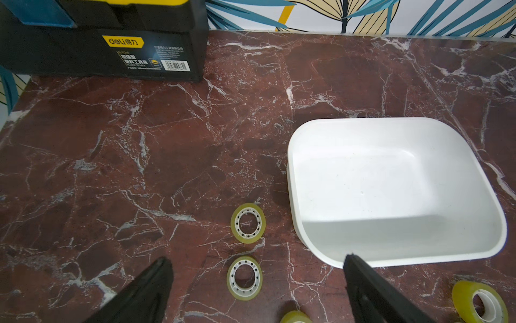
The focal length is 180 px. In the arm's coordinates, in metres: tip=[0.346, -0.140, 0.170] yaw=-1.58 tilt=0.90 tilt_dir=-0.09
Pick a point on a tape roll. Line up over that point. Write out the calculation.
Tape roll: at (248, 238)
Spot straight below the gripper: (246, 254)
Error right in the image ~ 0.001 m
Error up in the image ~ 0.017 m
Image right, in the arm's axes = (cos(yaw), sin(yaw)) = (cos(-1.58), sin(-1.58)) = (-0.009, -1.000)
Image up, in the arm's axes = (-sin(yaw), cos(yaw)) = (1.000, -0.009)
Move = error right * image right + error up * image up = 0.001 * (-0.009, -1.000) + 0.017 * (1.000, -0.009) = (0.017, -0.001) m
New position = tip + move = (0.346, -0.140) + (0.017, -0.001) = (0.363, -0.141) m
Length of the move = sqrt(0.017**2 + (-0.001)**2) = 0.017 m
Lined up to begin with (within 0.02 m)? 0.017 < 0.02, so yes
